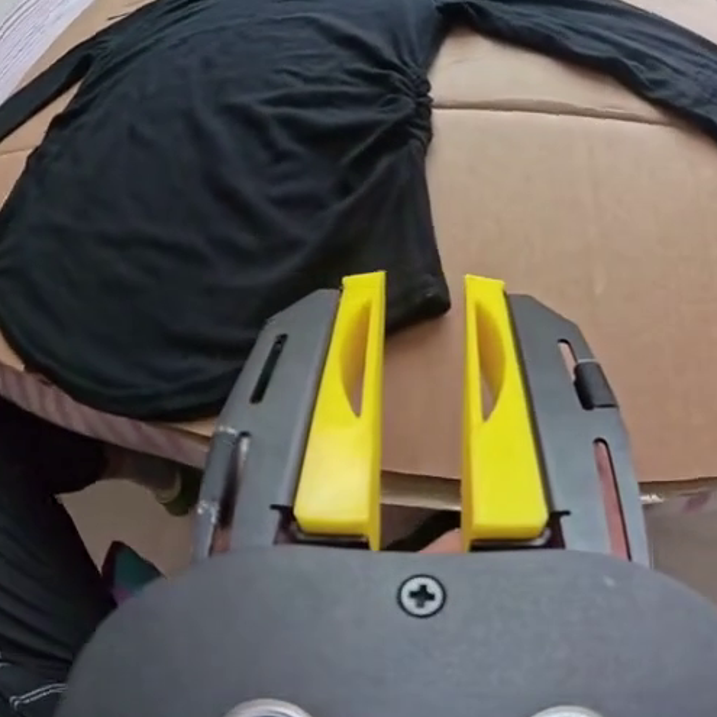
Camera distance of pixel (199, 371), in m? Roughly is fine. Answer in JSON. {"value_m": 0.30}
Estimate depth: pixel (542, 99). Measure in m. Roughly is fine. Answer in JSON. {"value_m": 0.30}
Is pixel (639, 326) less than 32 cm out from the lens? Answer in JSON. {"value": true}
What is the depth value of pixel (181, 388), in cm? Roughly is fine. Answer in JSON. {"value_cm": 30}
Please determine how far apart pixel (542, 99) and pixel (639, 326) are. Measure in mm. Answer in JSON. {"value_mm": 233}
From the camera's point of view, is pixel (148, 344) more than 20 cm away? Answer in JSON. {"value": true}
